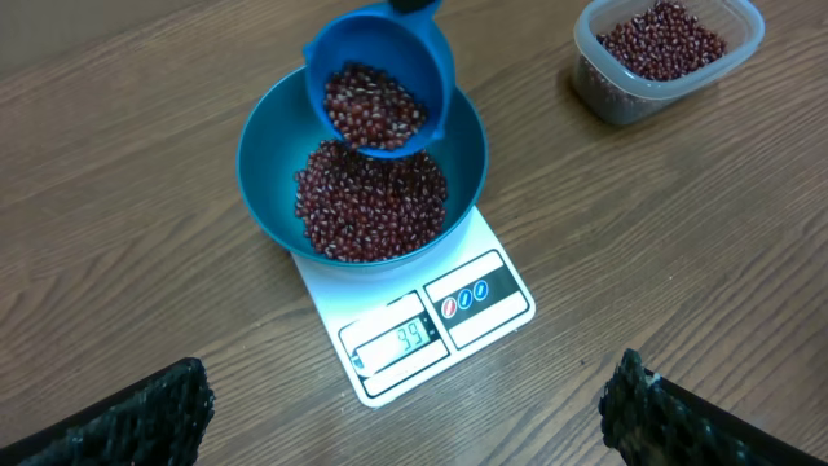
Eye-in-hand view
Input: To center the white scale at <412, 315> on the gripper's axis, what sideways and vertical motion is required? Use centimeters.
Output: left: 0.2 cm, then down: 12.7 cm
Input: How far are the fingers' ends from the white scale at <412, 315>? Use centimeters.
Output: approx. 23.1 cm
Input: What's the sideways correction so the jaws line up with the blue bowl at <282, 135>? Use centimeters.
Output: left: 10.2 cm
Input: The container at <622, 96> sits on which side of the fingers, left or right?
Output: right
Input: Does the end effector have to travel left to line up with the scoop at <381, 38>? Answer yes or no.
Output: yes
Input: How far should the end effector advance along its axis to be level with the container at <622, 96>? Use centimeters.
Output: approx. 31.3 cm
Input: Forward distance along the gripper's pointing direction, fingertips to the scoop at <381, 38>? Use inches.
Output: approx. 8.2 in
